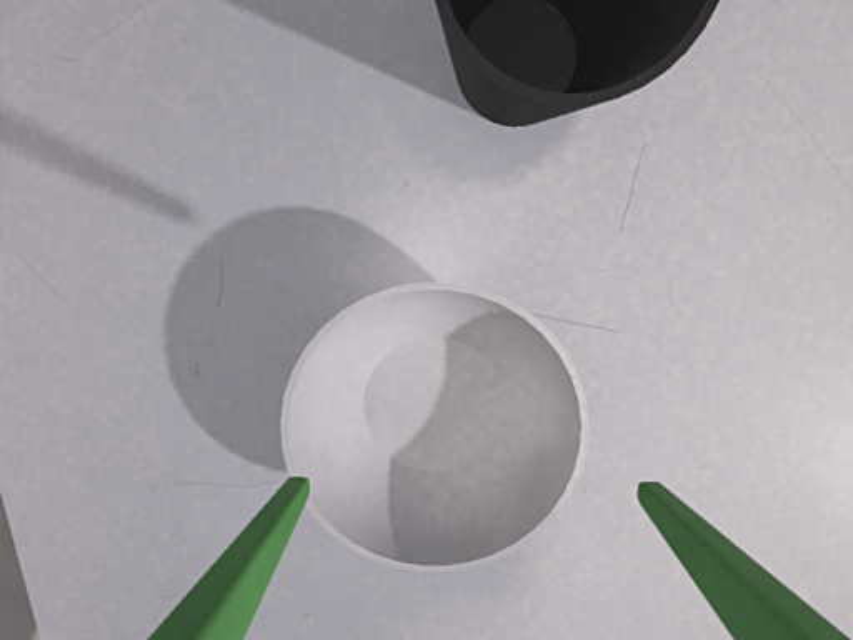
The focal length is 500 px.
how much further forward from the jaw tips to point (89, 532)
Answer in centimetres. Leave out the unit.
9.7
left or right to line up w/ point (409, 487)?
left
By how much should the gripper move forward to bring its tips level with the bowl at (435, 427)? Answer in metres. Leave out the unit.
0.094
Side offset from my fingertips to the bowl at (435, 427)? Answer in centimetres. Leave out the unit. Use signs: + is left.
+1.1
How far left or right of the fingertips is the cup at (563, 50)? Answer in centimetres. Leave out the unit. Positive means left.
-4.2
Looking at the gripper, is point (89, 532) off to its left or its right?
left
